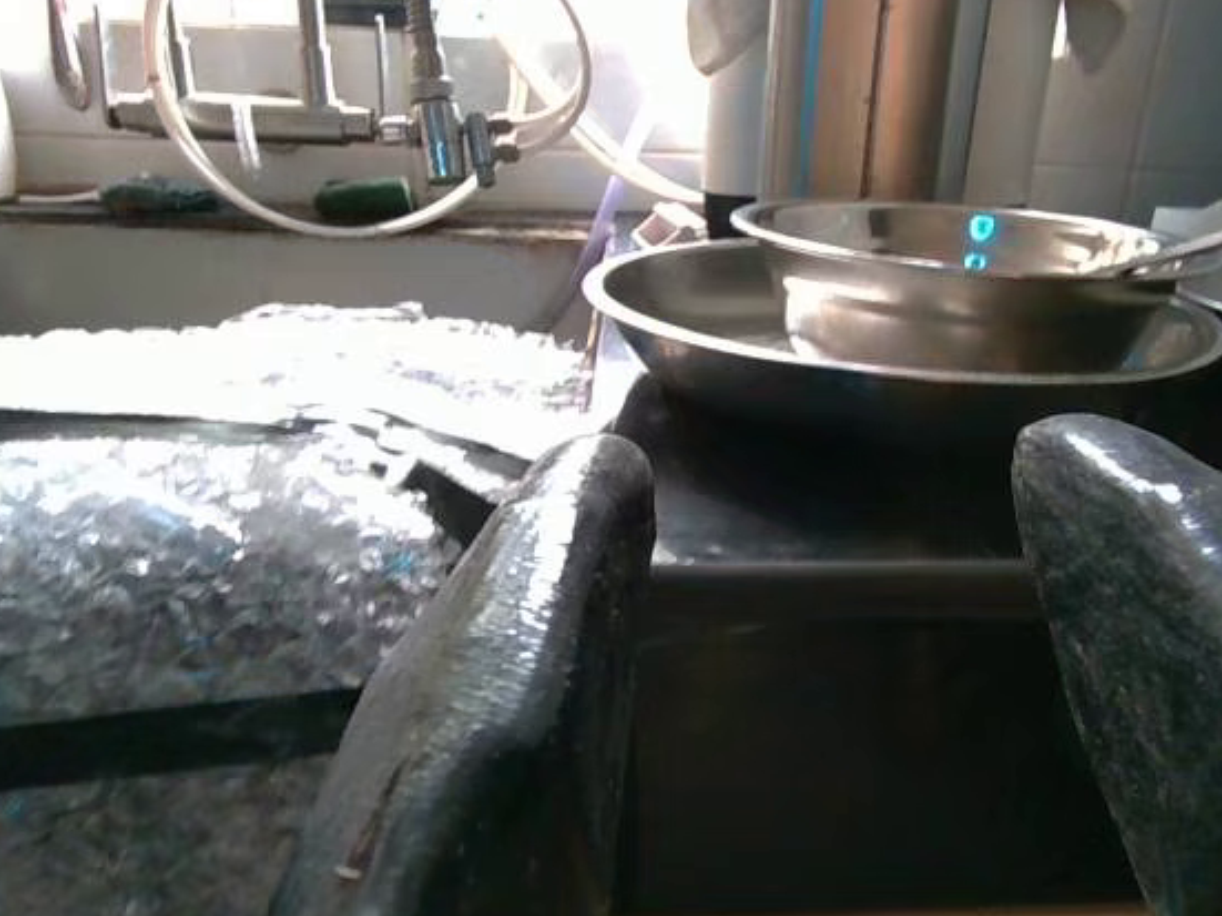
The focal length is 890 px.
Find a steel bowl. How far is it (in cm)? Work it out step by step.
Location: (943, 287)
Edges: (776, 277), (1168, 299)
Size in pixels = √((1168 − 776)² + (299 − 277)²) = 393 px
Actual size ≈ 10.8 cm
Distance = focal length × actual size ÷ size in pixels = 890 × 10.8 ÷ 393 = 24.5 cm
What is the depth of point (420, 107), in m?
0.463
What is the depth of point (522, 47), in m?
0.566
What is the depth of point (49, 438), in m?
0.180
